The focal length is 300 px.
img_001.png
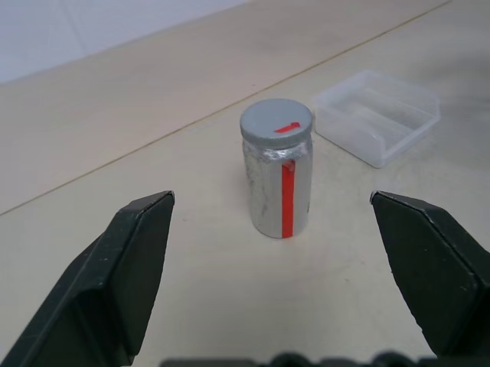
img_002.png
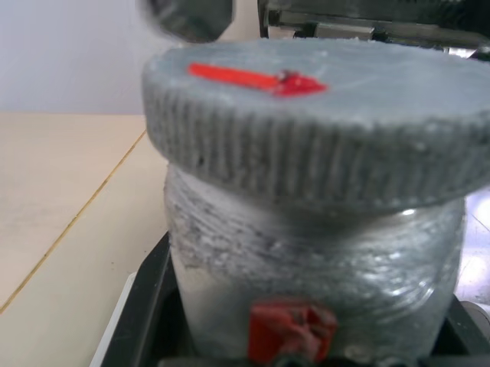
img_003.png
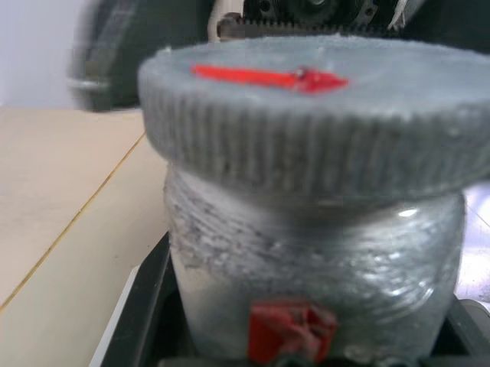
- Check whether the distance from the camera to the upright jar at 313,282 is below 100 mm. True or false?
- true
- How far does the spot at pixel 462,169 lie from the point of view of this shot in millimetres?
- approximately 50 mm
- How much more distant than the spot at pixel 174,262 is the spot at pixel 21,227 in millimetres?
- approximately 253 mm
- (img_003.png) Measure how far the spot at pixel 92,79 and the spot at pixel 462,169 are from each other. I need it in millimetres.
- approximately 72 mm
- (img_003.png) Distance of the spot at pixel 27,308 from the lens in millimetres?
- approximately 238 mm
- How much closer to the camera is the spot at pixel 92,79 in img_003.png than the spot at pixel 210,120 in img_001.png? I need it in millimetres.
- 297 mm
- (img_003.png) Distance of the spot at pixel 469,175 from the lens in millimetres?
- approximately 52 mm
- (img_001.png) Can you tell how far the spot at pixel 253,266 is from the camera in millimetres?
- approximately 217 mm
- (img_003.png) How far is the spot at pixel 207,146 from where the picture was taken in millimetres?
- approximately 54 mm
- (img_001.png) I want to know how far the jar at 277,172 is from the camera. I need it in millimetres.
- approximately 194 mm
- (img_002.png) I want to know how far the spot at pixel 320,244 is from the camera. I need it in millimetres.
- approximately 55 mm
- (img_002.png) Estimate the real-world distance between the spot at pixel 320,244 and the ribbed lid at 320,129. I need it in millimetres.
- approximately 21 mm
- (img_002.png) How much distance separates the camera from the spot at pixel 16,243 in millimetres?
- approximately 300 mm
